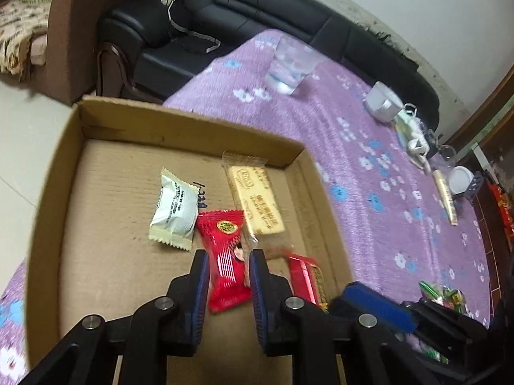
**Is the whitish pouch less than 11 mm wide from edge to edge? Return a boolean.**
False

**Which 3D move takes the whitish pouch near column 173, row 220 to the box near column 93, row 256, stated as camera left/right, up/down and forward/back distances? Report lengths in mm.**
left by 45; down by 20; back by 21

